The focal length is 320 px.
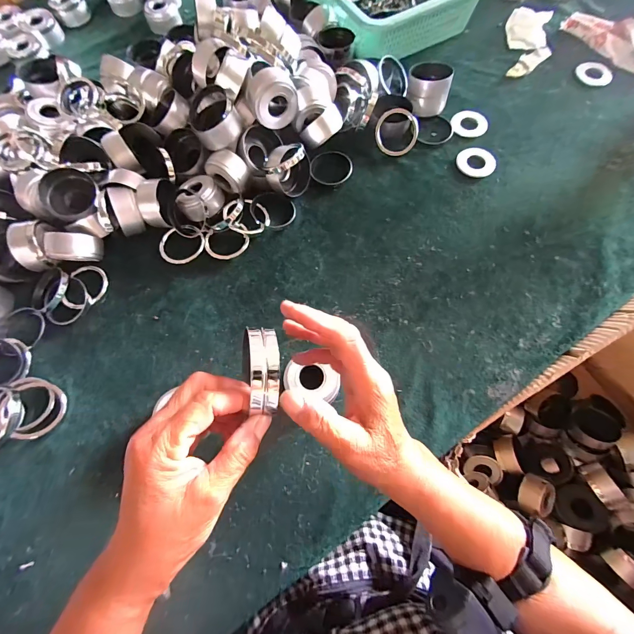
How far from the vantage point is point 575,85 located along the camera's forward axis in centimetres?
54.5

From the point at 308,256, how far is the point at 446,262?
200 mm

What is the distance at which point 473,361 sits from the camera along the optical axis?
1.327 feet

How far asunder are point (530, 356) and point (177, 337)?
45.9 centimetres

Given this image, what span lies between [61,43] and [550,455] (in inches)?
50.23

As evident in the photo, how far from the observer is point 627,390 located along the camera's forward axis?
68.2 centimetres

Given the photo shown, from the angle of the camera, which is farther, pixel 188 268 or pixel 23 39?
pixel 23 39

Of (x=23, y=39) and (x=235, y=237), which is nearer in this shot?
(x=235, y=237)

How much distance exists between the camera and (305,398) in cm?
20.7

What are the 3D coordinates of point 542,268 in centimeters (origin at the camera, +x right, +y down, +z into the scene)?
(31.2, -6.7, 44.1)

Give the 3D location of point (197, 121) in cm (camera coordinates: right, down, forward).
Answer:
(-17.5, -28.6, 46.6)

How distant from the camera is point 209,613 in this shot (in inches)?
13.00

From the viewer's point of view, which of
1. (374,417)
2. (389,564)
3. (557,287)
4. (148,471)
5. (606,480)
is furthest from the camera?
(606,480)

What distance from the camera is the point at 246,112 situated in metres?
0.474

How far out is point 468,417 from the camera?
0.381 m

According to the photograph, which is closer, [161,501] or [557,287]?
[161,501]

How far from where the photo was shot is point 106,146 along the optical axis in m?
0.474

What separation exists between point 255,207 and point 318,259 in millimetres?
127

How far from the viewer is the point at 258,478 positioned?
14.61 inches

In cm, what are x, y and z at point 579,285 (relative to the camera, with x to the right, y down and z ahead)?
(35.1, -4.2, 42.5)

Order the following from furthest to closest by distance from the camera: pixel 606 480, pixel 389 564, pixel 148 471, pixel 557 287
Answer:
pixel 606 480 → pixel 557 287 → pixel 389 564 → pixel 148 471

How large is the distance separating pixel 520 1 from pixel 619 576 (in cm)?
105.4

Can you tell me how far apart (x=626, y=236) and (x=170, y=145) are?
67.9 cm
